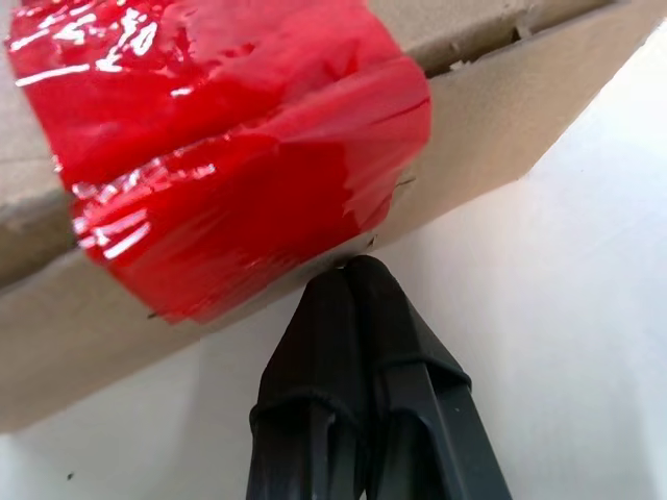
Please report the distance between the lens and the red tape at (228,135). [millimetres] -> 52 millimeters, roughly.
Please report the distance between the lens and the spot at (558,110). [millimetres] -> 82 millimeters, roughly.
Please report the distance between the lens and the spot at (227,273). [millimetres] -> 60 millimeters, roughly.
Please report the distance between the lens and the spot at (74,394). [millimetres] -> 83 millimeters, roughly.
Please report the distance between the lens and the spot at (511,279). [millimetres] -> 102 millimeters, roughly.
Please report the distance between the lens and the spot at (561,399). [millimetres] -> 89 millimeters, roughly.
the depth at the spot at (148,332) (millimetres)? -> 73 millimeters from the camera.
